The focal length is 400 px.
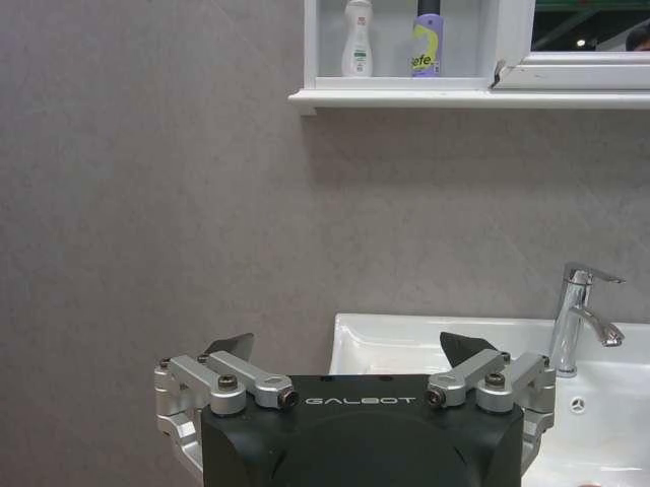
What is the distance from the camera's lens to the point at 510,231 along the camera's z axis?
0.726 metres

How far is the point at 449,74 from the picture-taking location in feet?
2.237

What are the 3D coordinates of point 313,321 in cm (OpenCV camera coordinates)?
(-2.6, 14.1, 78.8)

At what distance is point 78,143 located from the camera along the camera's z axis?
751mm

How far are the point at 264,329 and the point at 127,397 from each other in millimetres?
347

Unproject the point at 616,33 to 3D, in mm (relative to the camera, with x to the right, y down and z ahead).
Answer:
(437, -325, 597)

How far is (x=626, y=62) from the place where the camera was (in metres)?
0.556

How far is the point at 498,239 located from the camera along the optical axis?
2.394 feet

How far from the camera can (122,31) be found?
0.706 metres

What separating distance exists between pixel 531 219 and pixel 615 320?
0.828 ft

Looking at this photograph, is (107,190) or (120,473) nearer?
(107,190)

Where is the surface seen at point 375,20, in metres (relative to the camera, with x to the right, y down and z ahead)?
(0.082, -0.388, 0.672)

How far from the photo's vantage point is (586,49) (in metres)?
0.601

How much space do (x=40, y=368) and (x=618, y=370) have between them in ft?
3.763

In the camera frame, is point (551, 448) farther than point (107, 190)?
No

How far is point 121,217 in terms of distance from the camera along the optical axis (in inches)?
30.45

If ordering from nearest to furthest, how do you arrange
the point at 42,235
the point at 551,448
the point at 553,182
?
the point at 551,448
the point at 553,182
the point at 42,235

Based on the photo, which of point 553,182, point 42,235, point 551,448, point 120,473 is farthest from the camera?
point 120,473

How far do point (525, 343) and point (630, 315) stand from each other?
20.7 centimetres

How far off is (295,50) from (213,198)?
0.993ft

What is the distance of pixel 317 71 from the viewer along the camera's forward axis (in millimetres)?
614

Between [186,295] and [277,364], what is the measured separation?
0.755 feet

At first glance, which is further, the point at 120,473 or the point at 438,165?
the point at 120,473
